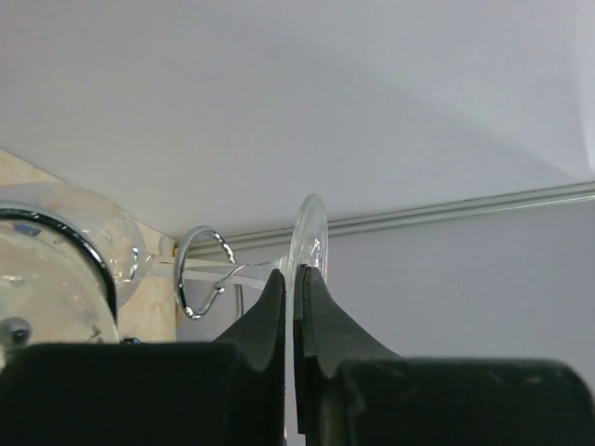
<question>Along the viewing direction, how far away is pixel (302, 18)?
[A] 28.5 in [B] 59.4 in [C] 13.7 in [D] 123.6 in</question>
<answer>C</answer>
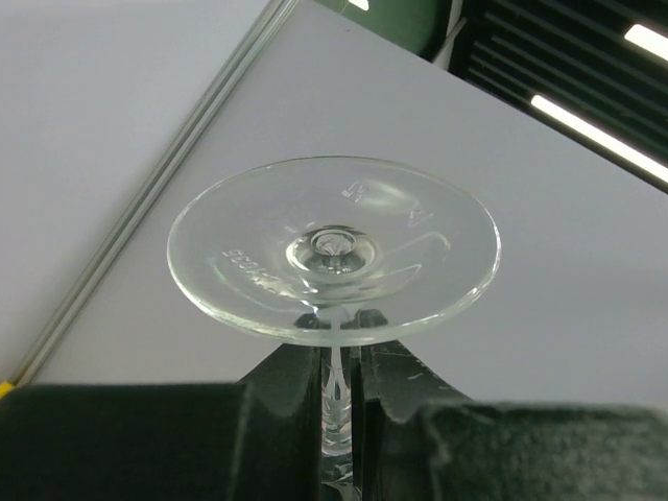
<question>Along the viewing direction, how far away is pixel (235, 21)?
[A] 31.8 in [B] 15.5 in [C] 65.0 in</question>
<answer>A</answer>
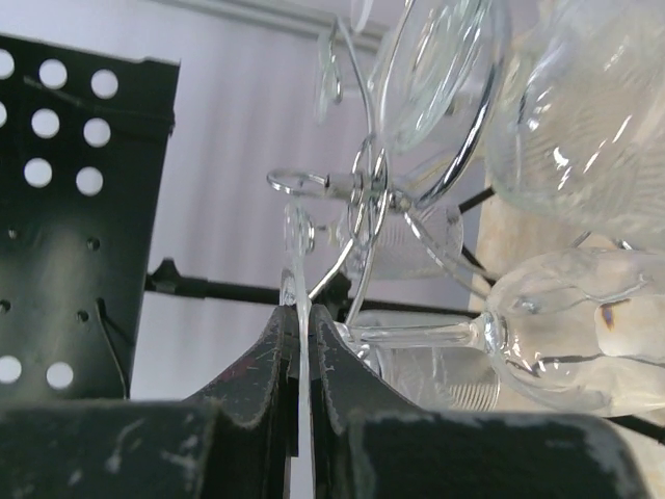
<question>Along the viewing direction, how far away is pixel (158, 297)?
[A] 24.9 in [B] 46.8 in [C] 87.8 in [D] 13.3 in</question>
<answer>A</answer>
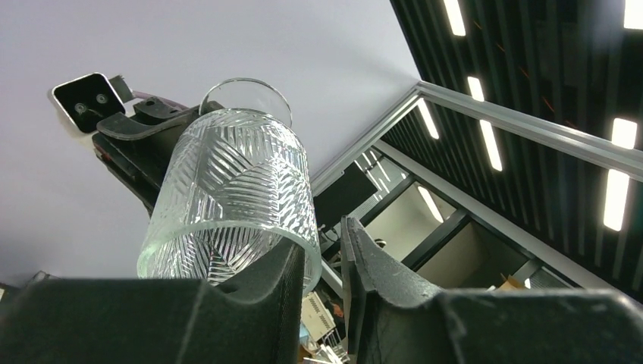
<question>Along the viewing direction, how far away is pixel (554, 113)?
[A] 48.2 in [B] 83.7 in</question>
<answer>B</answer>
